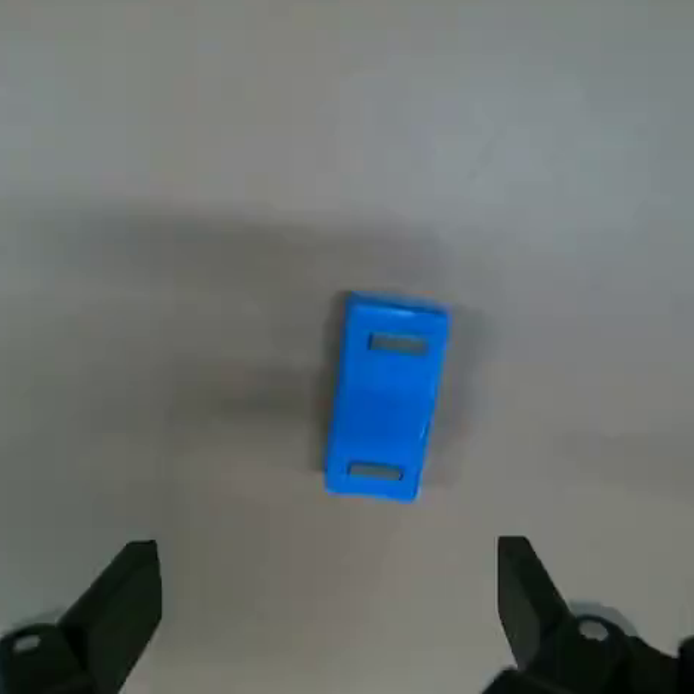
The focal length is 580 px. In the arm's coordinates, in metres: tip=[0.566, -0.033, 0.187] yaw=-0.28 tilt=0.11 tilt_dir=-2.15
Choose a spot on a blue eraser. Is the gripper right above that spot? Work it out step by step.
Blue eraser: at (395, 337)
Spot straight below the gripper: (358, 386)
Offset right in the image ≈ 0.019 m
Offset up in the image ≈ 0.025 m
Image right, in the arm's axes = (cos(yaw), sin(yaw)) = (cos(-0.28), sin(-0.28)) = (0.961, -0.276)
Image up, in the arm's axes = (-sin(yaw), cos(yaw)) = (0.276, 0.961)
Move = offset right × image right + offset up × image up = 0.019 × (0.961, -0.276) + 0.025 × (0.276, 0.961) = (0.025, 0.019) m
Goal = tip + move = (0.566, -0.033) + (0.025, 0.019) = (0.591, -0.014) m
Distance to move = √(0.025² + 0.019²) = 0.031 m
Lined up (within 0.02 m)? 0.031 ≥ 0.02, so no
